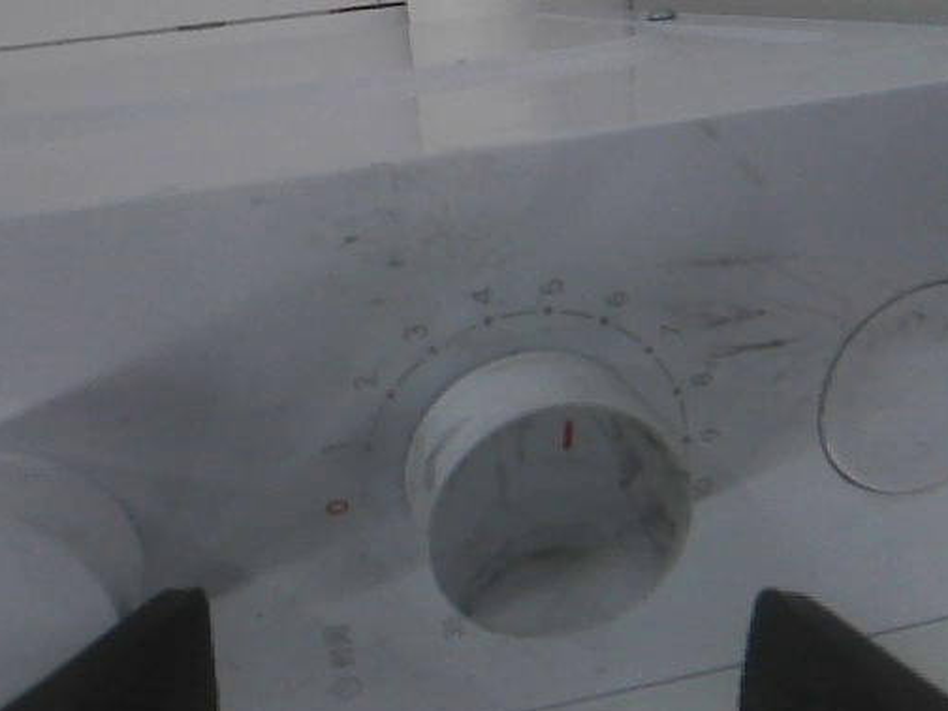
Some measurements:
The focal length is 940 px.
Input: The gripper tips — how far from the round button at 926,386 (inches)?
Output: My estimate: 3.2 in.
